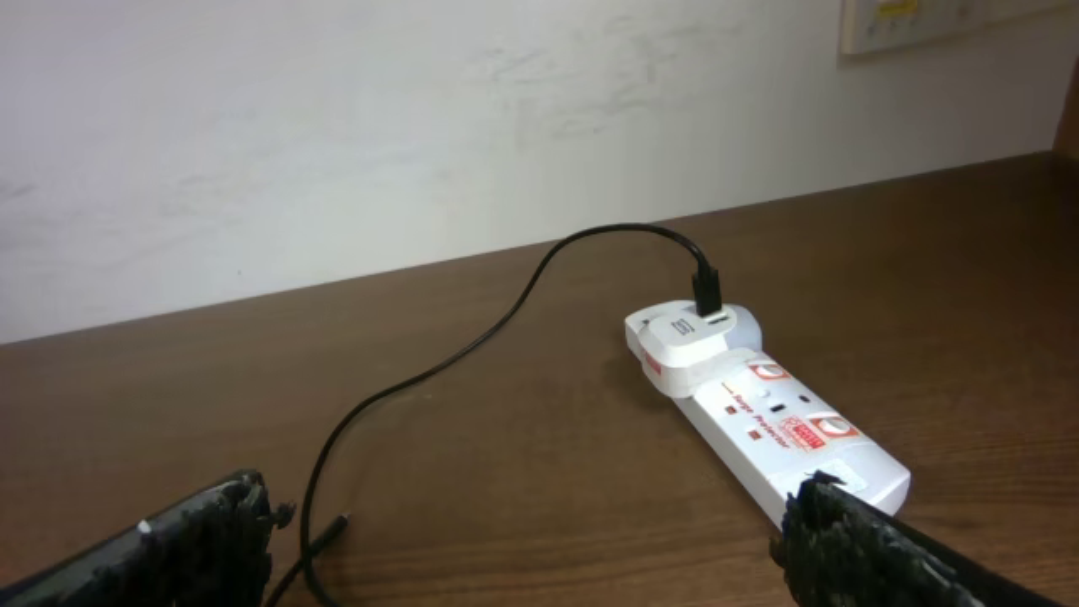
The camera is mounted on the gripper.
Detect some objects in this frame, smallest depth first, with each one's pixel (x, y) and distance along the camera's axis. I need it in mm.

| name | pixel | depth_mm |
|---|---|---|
| white power strip | [773, 432] | 290 |
| black usb cable | [705, 284] | 327 |

